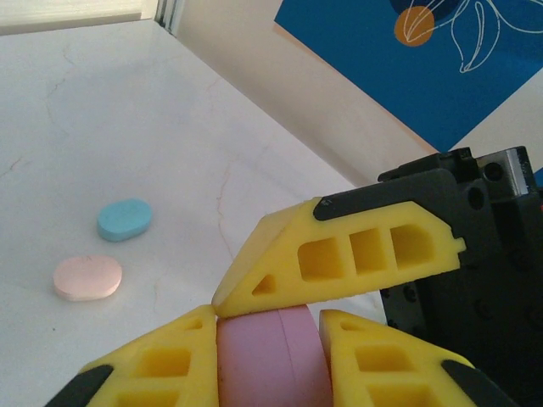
- Tell me the distance between the camera and the point at (496, 225). (in centimetres)
- 9.4 cm
- Is the pink charging case at (271, 369) set back farther from the camera than the point at (71, 291)? (Y/N)
- N
- Ranking the point at (77, 292) and the point at (257, 303) by distance from the camera, which comes out farther?
- the point at (77, 292)
- What's the 3D distance the point at (71, 291) to the pink charging case at (271, 369), in centimetres?
- 32.2 cm
- Can you tell how far the point at (438, 255) is from the camera, in centimetres?
- 8.3 cm
- What's the camera's distance to the point at (75, 264), in centimetres?
- 33.5 cm
